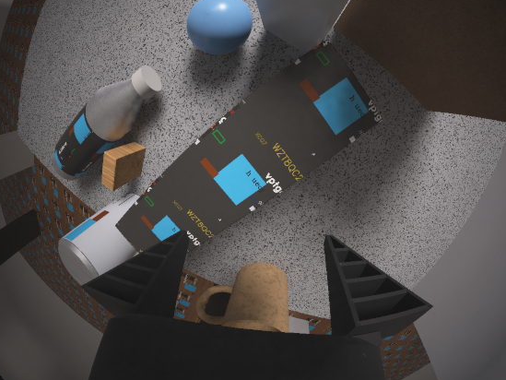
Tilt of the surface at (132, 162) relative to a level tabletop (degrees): 90°
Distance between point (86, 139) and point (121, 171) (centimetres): 5.3 centimetres
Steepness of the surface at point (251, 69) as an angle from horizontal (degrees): 0°
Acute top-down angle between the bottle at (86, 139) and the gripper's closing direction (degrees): 25°
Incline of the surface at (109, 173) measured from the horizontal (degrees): 2°
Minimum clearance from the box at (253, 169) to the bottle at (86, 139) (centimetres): 6.7 centimetres
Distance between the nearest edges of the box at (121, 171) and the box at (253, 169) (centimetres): 3.0 centimetres
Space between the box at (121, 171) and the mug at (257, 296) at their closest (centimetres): 15.8 centimetres
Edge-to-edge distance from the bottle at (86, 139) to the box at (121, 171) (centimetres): 0.7 centimetres
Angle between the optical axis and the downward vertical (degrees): 24°
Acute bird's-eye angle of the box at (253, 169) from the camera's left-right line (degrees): 39°
